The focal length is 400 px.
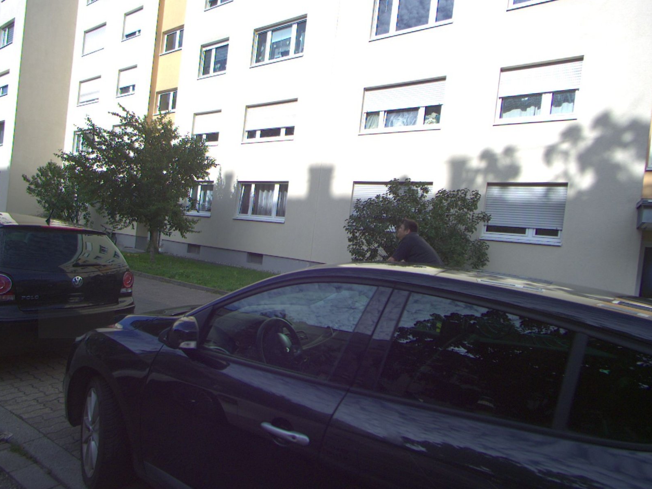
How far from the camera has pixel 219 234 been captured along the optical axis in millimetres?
15422

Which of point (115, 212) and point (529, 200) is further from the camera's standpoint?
point (115, 212)

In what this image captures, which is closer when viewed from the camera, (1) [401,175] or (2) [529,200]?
(2) [529,200]

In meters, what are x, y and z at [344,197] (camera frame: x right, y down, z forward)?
(0.57, -1.38, 12.49)

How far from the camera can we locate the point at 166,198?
12276 millimetres

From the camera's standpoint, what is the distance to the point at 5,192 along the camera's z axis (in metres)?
21.1

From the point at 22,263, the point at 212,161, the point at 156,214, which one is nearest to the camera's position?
the point at 22,263

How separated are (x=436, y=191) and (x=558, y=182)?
2.75m

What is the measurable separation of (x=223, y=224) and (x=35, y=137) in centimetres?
1476

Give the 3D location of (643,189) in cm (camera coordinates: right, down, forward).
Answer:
(653, -109, 871)

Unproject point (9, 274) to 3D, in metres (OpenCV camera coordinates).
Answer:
(-2.72, 0.25, 3.30)

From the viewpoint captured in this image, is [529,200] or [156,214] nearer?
[529,200]

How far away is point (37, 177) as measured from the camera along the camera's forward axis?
18586 millimetres

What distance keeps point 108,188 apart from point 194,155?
8.56 feet

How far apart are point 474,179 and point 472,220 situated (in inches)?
59.5

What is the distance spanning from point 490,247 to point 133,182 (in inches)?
385

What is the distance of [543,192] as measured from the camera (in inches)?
383

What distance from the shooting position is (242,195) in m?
15.3

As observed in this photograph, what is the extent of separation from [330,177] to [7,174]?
1936 centimetres

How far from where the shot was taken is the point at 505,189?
33.5 ft

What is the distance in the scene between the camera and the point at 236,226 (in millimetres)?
14971

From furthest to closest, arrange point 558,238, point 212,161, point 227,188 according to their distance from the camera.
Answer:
point 227,188 > point 212,161 > point 558,238

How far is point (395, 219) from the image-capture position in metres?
8.81
